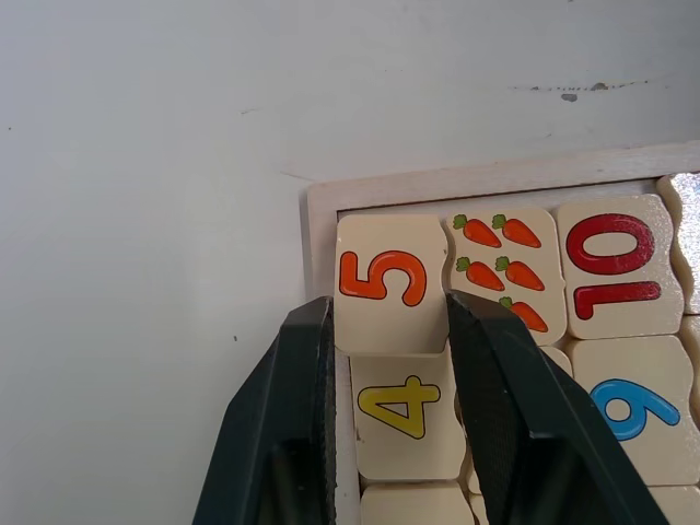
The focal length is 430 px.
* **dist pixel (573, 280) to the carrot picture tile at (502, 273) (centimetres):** 1.8
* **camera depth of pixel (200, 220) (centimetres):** 12.7
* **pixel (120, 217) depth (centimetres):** 13.1
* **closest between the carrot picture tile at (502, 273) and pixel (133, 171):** carrot picture tile at (502, 273)
